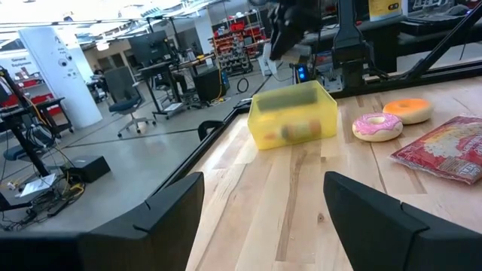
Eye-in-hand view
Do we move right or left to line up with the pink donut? Right
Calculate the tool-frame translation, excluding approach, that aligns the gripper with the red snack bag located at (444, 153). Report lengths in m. 0.266 m right, 0.079 m down
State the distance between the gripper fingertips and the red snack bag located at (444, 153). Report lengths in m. 0.347 m
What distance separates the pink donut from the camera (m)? 0.433 m
